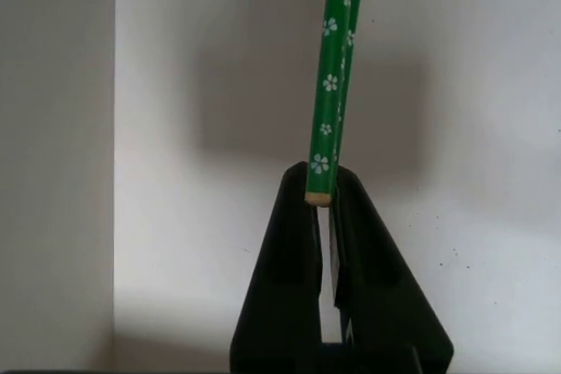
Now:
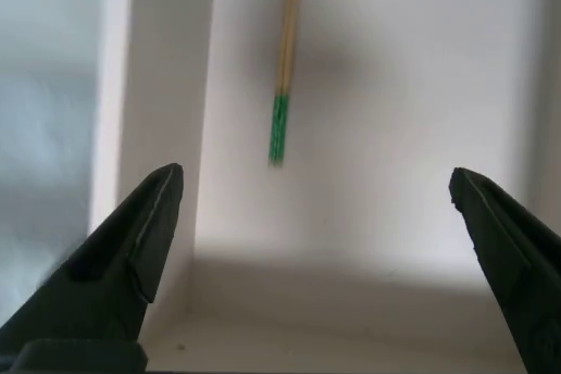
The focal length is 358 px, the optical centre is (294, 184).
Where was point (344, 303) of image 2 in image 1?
out of view
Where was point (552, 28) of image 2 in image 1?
out of view
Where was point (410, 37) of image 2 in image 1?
out of view
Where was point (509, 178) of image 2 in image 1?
out of view
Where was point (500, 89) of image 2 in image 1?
out of view
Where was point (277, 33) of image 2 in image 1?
out of view
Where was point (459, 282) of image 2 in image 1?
out of view
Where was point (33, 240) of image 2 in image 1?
out of view
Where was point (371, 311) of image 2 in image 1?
out of view
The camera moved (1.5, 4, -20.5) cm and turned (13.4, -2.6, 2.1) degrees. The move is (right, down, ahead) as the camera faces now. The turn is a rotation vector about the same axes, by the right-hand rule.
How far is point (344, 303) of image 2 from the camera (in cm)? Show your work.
Same point in image 1: out of view, so can't triangulate
Depth by eye ≈ 34.6 cm
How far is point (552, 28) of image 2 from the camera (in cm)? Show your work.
Same point in image 1: out of view, so can't triangulate
Depth by eye ≈ 29.4 cm
